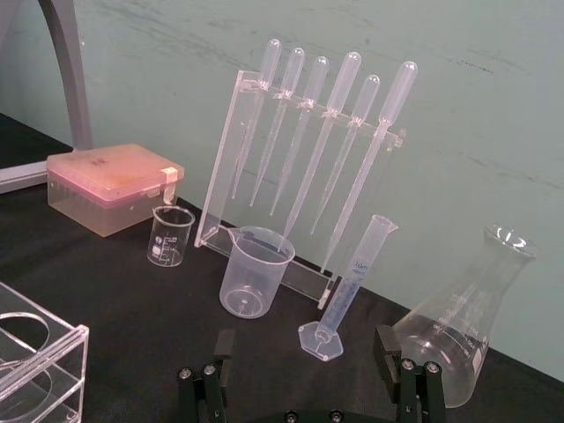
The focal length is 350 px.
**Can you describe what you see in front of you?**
I see clear labware on a black surface, including a rack of six plastic droppers, two beakers, a graduated cylinder and a conical flask, along with a pink-lidded box.

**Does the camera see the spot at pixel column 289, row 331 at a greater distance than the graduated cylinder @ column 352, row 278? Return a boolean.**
true

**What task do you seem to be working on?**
Handling or arranging labware

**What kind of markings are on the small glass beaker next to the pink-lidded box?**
White printed markings

